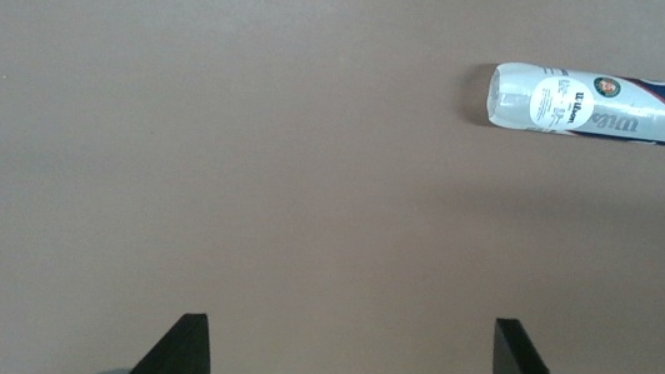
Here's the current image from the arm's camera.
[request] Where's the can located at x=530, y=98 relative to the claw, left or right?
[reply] Right.
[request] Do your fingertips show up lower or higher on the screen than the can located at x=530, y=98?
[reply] Lower.
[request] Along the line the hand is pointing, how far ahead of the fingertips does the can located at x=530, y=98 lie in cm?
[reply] 37.4 cm.
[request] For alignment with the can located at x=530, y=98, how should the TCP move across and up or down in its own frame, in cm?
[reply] 17.1 cm right, 10.0 cm up.
